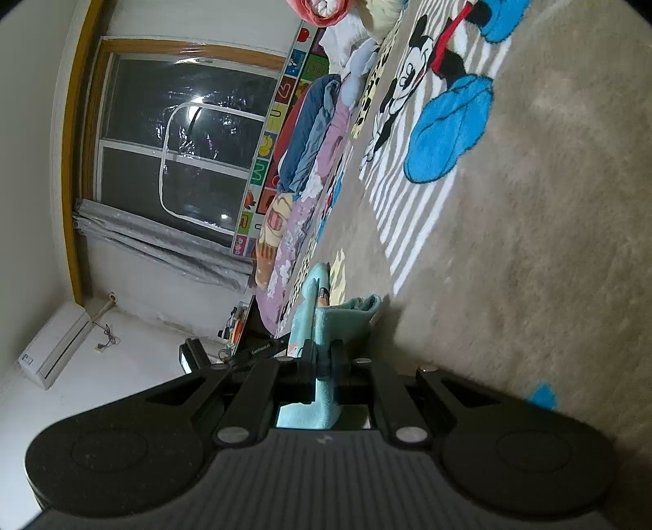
distant one of the point at (131, 327), the point at (504, 366): The point at (131, 327).
the point at (471, 111) camera distance: 0.4 feet.
closest to lens, the point at (164, 131) or the point at (126, 260): The point at (164, 131).
the point at (91, 146) depth value: 5.4 feet.
estimated depth of the point at (143, 164): 5.8 feet.
